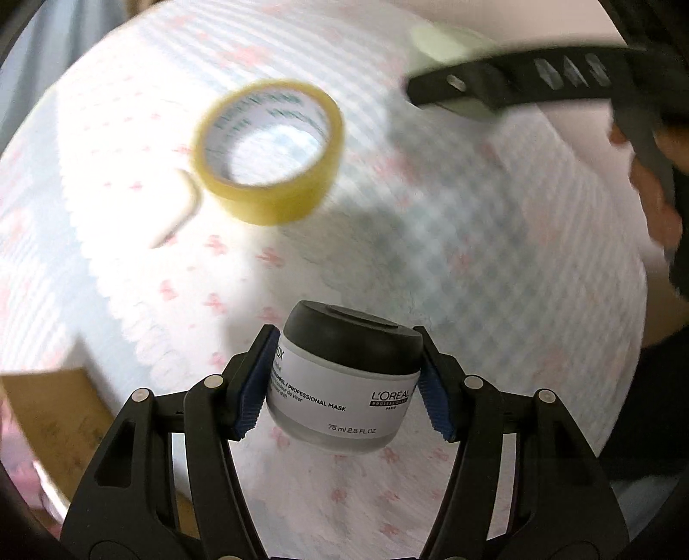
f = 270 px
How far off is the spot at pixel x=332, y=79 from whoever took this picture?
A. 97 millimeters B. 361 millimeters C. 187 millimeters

C

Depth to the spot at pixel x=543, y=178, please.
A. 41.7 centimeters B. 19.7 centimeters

B

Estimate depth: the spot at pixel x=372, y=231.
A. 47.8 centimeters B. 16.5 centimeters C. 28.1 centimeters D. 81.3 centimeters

B

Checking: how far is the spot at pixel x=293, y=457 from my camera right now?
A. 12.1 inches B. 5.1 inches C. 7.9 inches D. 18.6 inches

B

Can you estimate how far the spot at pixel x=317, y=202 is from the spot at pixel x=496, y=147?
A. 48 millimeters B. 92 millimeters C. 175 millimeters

C

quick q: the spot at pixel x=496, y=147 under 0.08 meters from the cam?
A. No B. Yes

A

